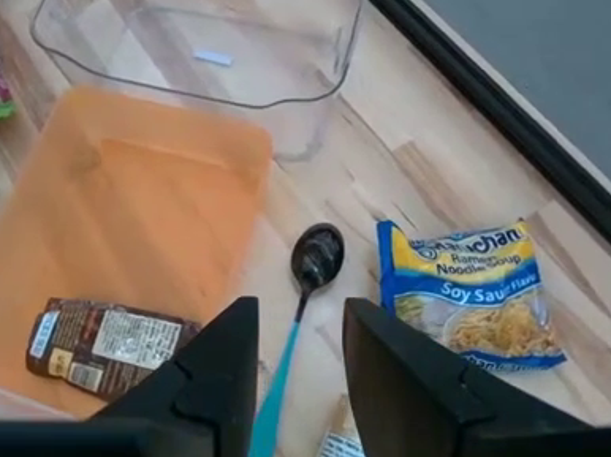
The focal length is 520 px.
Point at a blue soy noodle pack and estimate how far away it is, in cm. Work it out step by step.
Pixel: (472, 294)
Edges: (380, 294), (543, 294)
Span in the image = 543 - 380 = 163 px
True span ≈ 12.3 cm
Depth = focal length · true span / span in the image = 520 · 12.3 / 163 = 39.2 cm
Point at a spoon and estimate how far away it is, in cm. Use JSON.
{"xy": [304, 283], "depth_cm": 41.6}
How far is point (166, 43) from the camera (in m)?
0.531
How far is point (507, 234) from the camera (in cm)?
40.7
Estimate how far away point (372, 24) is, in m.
0.528
